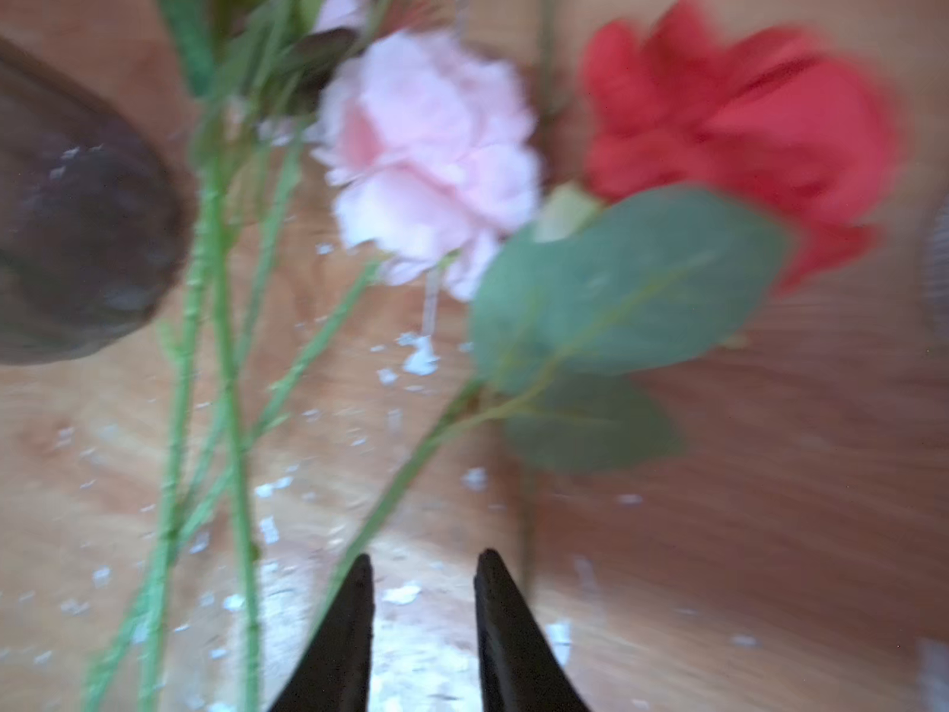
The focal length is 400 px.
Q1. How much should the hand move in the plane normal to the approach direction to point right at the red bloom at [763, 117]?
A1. 7.7 cm right, 9.0 cm up.

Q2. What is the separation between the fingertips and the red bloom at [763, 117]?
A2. About 12.4 cm.

